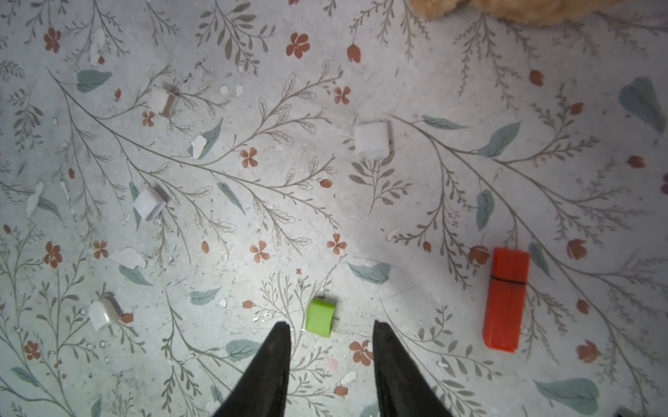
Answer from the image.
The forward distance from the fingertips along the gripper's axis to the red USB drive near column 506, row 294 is 4 centimetres.
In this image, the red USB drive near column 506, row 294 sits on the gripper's right.
